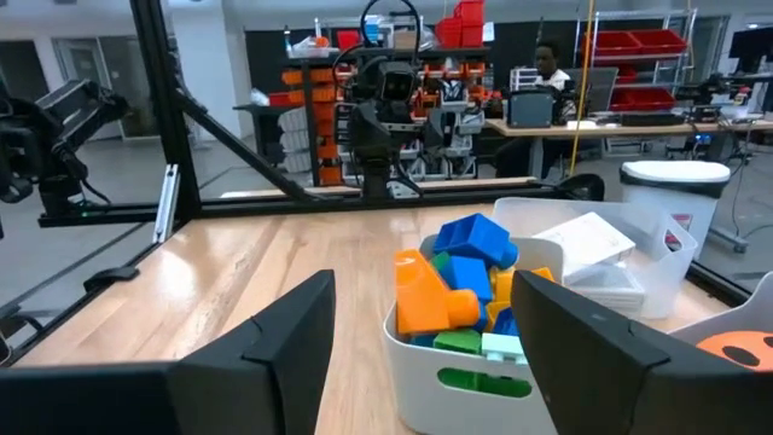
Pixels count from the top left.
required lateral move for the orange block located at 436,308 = right
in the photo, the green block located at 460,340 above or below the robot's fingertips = below
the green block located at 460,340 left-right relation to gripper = right
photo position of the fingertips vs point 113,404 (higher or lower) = higher
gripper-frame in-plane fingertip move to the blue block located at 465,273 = right by 49 millimeters / down by 92 millimeters
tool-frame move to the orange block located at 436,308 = right by 23 millimeters / down by 101 millimeters / forward by 142 millimeters
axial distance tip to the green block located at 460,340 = 119 millimeters
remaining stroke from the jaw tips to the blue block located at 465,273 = 177 millimeters
